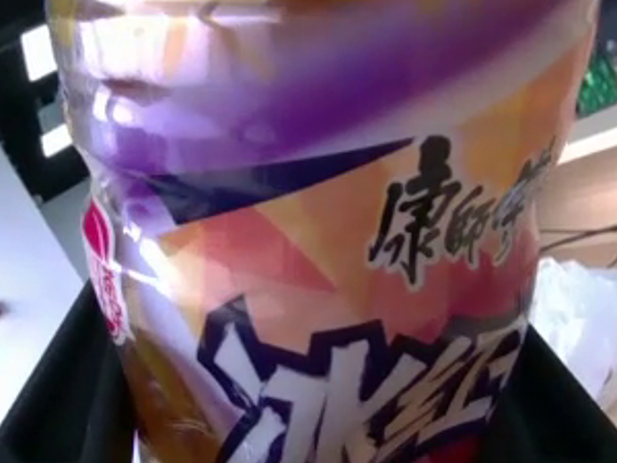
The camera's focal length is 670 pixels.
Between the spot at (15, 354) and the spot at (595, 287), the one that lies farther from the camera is the spot at (15, 354).
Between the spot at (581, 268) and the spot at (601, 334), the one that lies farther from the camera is the spot at (581, 268).
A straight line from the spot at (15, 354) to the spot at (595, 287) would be 3.204 m long.
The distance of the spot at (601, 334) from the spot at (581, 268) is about 0.111 m.
